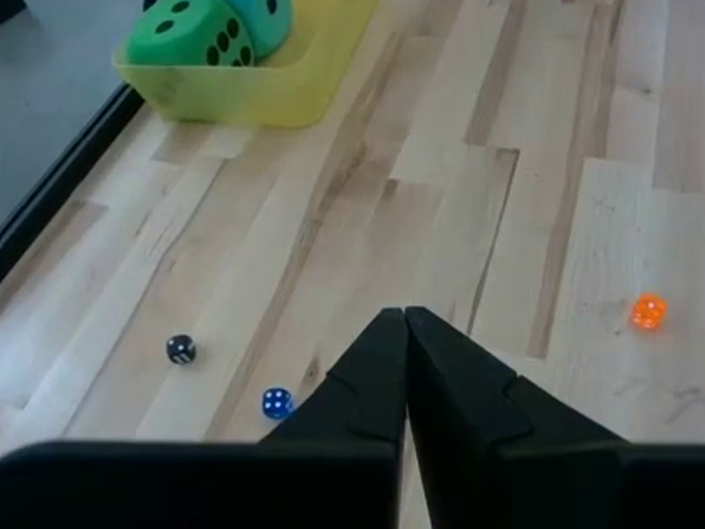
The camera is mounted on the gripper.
What move in the gripper's own frame would carry the fingertips to the die near (188, 32), in cm?
left 14.4 cm, up 5.7 cm, forward 36.2 cm
